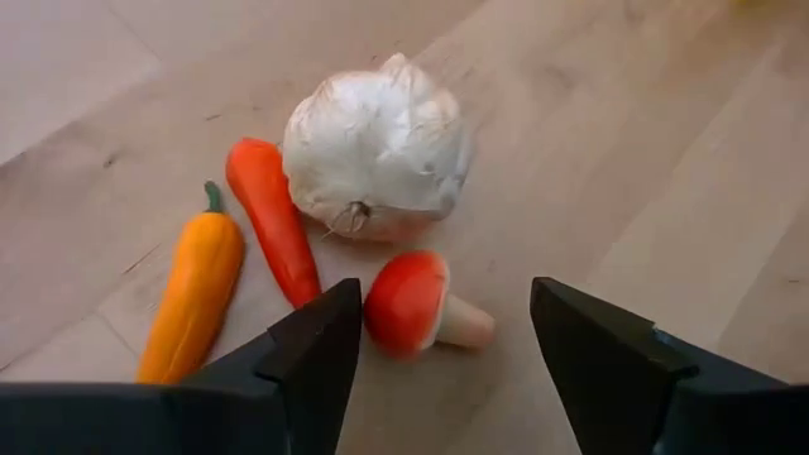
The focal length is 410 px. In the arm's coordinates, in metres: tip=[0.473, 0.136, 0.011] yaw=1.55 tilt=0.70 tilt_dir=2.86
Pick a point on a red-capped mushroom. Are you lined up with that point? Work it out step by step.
Red-capped mushroom: at (424, 303)
Going straight down, the gripper lands at: (445, 303)
Error right in the picture ≈ -0.009 m
Error up in the picture ≈ -0.002 m
Picture right, in the arm's axes = (cos(yaw), sin(yaw)) = (cos(1.55), sin(1.55)) = (0.021, 1.000)
Picture up, in the arm's axes = (-sin(yaw), cos(yaw)) = (-1.000, 0.021)
Move = error right × picture right + error up × picture up = -0.009 × (0.021, 1.000) + (-0.002) × (-1.000, 0.021) = (0.002, -0.009) m
Goal = tip + move = (0.473, 0.136) + (0.002, -0.009) = (0.475, 0.127) m
Length of the move = √(0.002² + (-0.009)²) = 0.009 m
Lined up (within 0.02 m)? 0.009 < 0.02, so yes
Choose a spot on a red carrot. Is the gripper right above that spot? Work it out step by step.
Red carrot: at (272, 220)
Going straight down, the gripper lands at: (445, 303)
Error right in the picture ≈ -0.046 m
Error up in the picture ≈ 0.019 m
Picture right, in the arm's axes = (cos(yaw), sin(yaw)) = (cos(1.55), sin(1.55)) = (0.021, 1.000)
Picture up, in the arm's axes = (-sin(yaw), cos(yaw)) = (-1.000, 0.021)
Move = error right × picture right + error up × picture up = -0.046 × (0.021, 1.000) + 0.019 × (-1.000, 0.021) = (-0.020, -0.046) m
Goal = tip + move = (0.473, 0.136) + (-0.020, -0.046) = (0.453, 0.090) m
Length of the move = √((-0.020)² + (-0.046)²) = 0.050 m
Lined up (within 0.02 m)? 0.050 ≥ 0.02, so no
